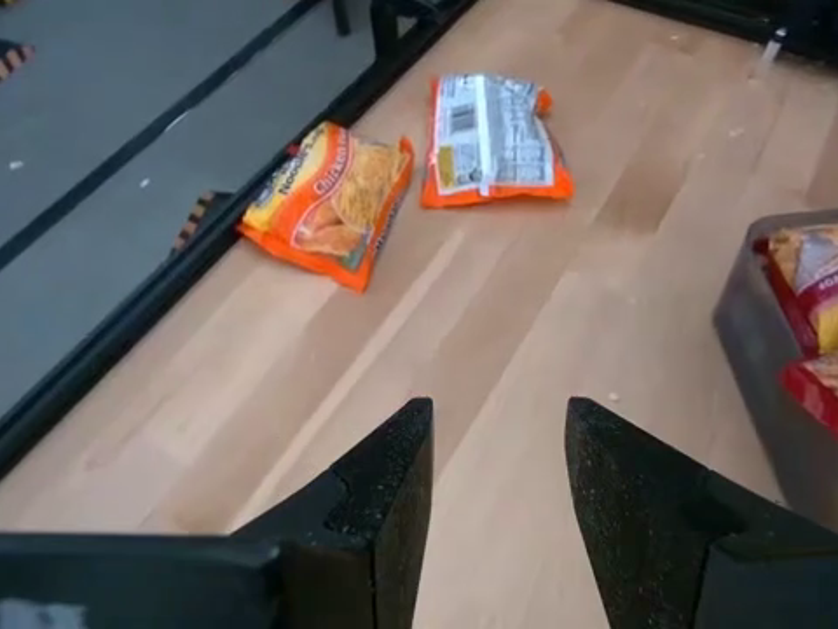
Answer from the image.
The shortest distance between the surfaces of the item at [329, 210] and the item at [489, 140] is 1.1 cm.
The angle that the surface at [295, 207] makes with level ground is 25°.
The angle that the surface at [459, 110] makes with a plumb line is 72°.
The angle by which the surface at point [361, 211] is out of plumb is 55°.
